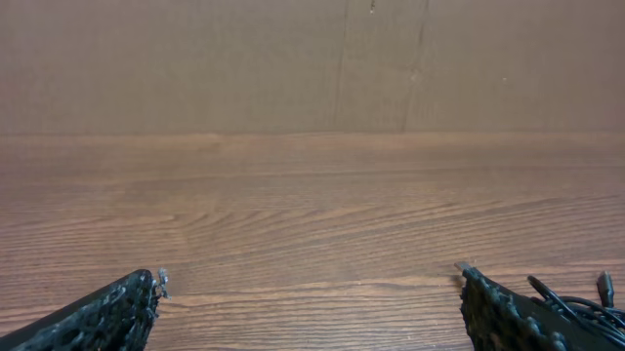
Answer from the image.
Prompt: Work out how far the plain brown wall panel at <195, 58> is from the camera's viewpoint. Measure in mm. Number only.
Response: 540

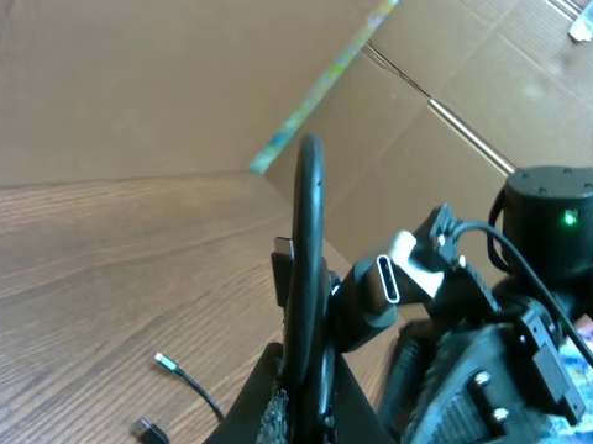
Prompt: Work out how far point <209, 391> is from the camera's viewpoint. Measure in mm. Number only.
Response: 503

